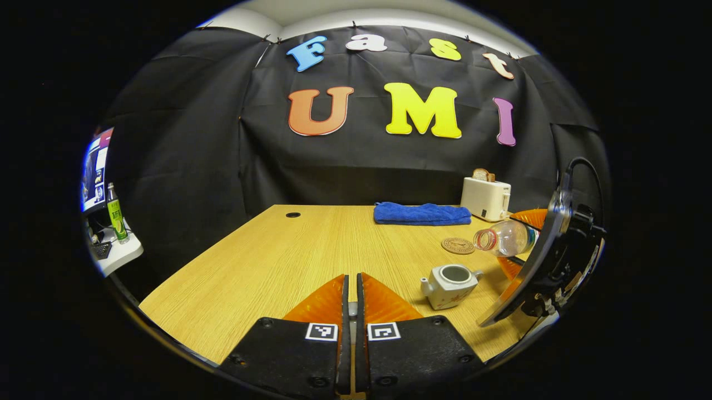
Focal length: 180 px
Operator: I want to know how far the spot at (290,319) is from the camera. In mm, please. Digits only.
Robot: 75
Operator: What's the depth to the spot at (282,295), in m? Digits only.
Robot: 0.216
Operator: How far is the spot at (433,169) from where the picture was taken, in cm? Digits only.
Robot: 65.9
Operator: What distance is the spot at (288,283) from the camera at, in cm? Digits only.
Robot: 24.6
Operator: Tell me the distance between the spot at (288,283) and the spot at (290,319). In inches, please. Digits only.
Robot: 7.8
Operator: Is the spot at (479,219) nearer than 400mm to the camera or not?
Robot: nope
